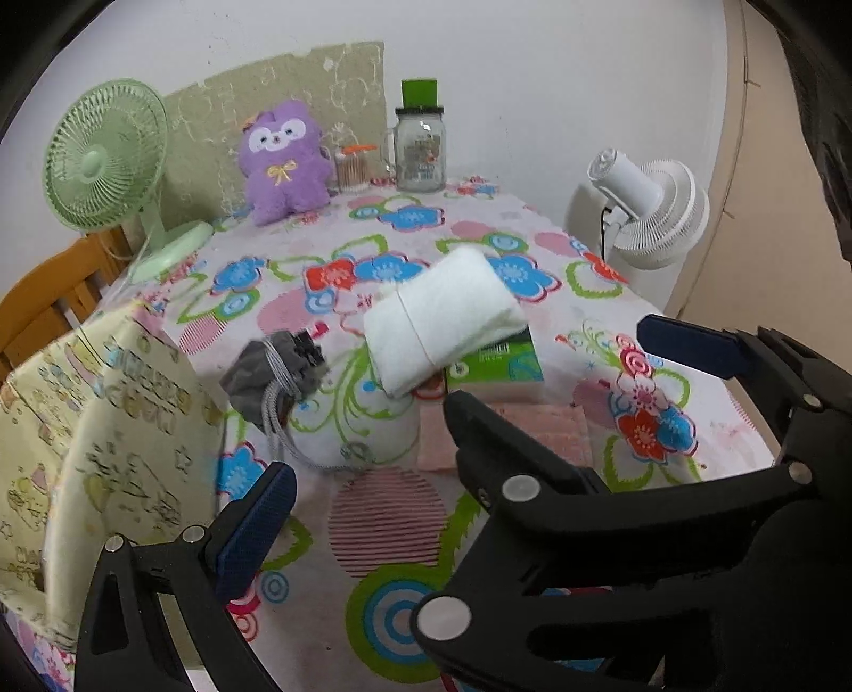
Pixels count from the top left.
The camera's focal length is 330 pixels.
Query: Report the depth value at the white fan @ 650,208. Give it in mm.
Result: 514
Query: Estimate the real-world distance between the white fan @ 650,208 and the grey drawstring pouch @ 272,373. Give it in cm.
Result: 74
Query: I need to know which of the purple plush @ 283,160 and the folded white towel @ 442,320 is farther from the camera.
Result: purple plush
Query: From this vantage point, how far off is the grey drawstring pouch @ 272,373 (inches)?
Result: 7
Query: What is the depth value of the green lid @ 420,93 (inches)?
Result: 13
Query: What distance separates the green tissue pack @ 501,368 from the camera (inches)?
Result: 7
